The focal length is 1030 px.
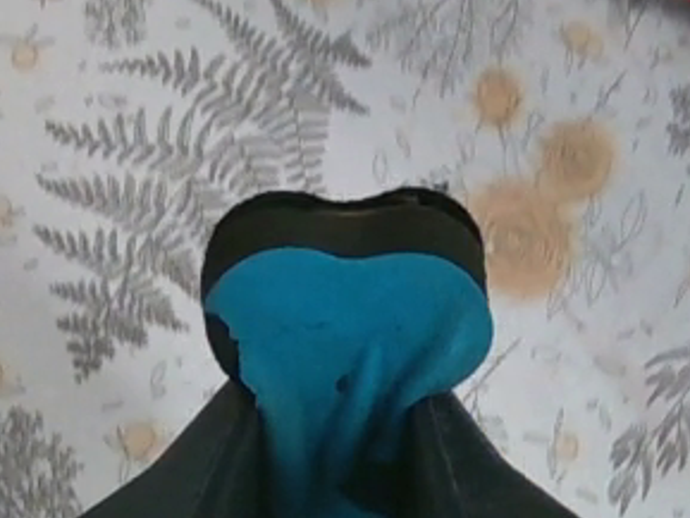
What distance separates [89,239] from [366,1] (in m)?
0.138

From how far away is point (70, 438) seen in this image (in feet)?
1.100

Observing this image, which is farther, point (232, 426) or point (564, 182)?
point (564, 182)

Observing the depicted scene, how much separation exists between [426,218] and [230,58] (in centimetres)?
25.9

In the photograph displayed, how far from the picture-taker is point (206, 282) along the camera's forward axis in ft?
0.423

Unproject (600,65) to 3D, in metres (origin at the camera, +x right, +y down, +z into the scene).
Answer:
(0.101, -0.076, 0.404)

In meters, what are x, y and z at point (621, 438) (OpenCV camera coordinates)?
(0.101, 0.065, 0.372)

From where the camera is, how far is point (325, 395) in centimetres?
12.9

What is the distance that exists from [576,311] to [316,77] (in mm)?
129

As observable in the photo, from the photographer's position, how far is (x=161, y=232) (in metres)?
0.356

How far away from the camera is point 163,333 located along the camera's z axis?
13.72 inches

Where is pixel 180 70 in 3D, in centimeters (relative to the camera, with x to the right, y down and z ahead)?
(-5.9, -6.8, 37.0)

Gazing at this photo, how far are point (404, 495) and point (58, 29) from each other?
11.03 inches

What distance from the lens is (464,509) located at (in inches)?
3.69

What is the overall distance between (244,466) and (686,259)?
0.314 meters

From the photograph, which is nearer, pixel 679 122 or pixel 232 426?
pixel 232 426

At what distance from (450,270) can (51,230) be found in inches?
9.89

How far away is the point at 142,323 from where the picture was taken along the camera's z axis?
1.141 feet

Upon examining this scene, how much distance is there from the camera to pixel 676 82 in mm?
410

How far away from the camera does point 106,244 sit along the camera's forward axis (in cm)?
35.1

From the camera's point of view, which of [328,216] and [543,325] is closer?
[328,216]
